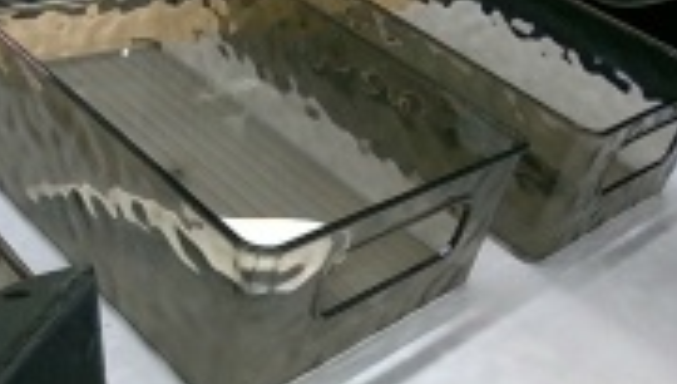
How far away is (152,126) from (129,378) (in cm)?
17.3

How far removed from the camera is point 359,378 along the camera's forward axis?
0.312m

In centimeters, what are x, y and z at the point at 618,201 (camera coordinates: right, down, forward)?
(15.2, 0.5, 44.0)

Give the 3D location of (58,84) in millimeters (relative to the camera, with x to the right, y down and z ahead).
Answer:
(-98, -37, 290)

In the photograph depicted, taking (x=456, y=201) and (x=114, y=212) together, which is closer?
(x=114, y=212)

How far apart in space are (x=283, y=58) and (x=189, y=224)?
192mm

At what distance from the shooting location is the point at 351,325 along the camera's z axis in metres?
0.309

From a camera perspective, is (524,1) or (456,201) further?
(524,1)

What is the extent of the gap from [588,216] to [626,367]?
9.0 cm

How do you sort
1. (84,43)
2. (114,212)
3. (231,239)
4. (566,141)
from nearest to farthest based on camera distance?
1. (231,239)
2. (114,212)
3. (566,141)
4. (84,43)

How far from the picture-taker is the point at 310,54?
1.362 feet

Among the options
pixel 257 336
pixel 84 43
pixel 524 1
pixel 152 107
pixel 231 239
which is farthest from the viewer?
pixel 524 1

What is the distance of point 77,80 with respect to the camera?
44.8cm

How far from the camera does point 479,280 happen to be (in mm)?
382

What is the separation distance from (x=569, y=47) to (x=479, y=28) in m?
0.070

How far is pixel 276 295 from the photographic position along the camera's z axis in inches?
10.07

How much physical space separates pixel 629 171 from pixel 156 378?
269mm

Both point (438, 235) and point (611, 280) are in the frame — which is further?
point (611, 280)

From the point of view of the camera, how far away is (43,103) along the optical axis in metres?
0.303

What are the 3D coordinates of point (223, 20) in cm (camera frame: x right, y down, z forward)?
(-6.3, -9.3, 45.5)

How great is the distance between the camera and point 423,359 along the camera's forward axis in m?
0.328

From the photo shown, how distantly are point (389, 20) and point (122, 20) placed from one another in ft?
0.528

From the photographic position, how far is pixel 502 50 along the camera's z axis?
0.558 meters
